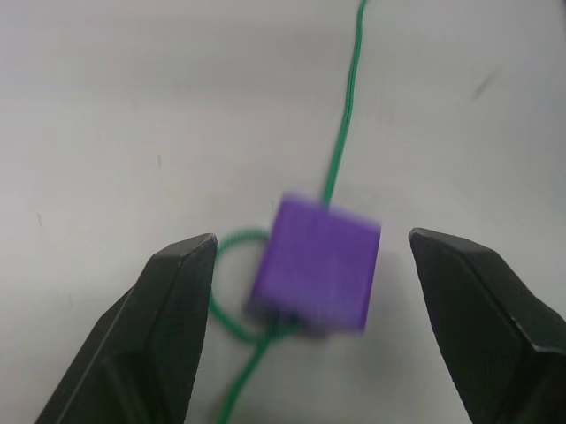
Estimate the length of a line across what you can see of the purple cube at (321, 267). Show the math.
True size ~ 3.0 cm
Opposite edges: (265, 250), (372, 284)
Size in the image = sqrt((372 - 265)**2 + (284 - 250)**2) = 112 px
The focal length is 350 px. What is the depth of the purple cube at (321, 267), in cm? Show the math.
Distance from the camera = focal length * true size / size in the image = 350 * 3.0 / 112 = 9.4 cm
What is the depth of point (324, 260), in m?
0.093
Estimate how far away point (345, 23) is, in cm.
16.9
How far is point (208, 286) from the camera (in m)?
0.086
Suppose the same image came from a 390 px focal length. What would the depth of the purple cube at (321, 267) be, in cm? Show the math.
Distance from the camera = focal length * true size / size in the image = 390 * 3.0 / 112 = 10.4 cm
